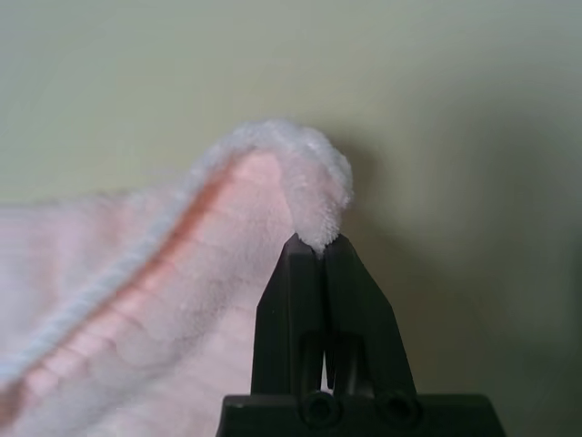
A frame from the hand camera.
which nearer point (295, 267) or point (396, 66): point (295, 267)
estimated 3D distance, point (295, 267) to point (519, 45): 5.9 inches
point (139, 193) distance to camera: 6.8 inches
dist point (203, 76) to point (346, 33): 2.7 inches
